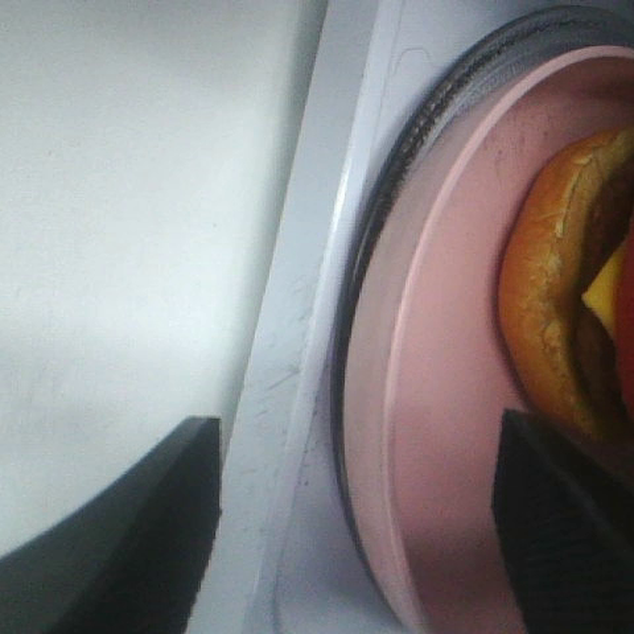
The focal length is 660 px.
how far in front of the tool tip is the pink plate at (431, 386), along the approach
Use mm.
75

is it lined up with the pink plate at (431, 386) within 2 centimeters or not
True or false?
false

